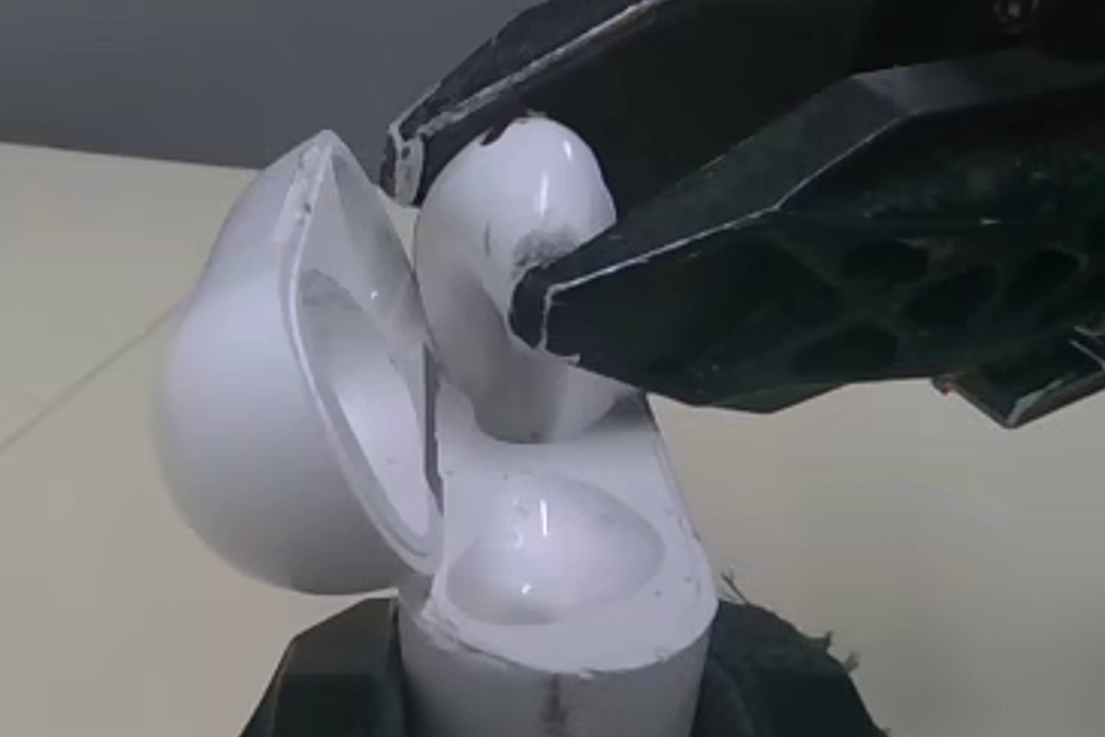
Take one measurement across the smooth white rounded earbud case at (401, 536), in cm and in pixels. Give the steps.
Real size: about 3.1 cm
Edge pixels: (258, 576), (666, 465)
Size in the image = sqrt((666 - 258)^2 + (576 - 465)^2) = 423 px
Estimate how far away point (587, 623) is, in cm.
7.3
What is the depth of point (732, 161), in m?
0.09
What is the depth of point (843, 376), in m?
0.10
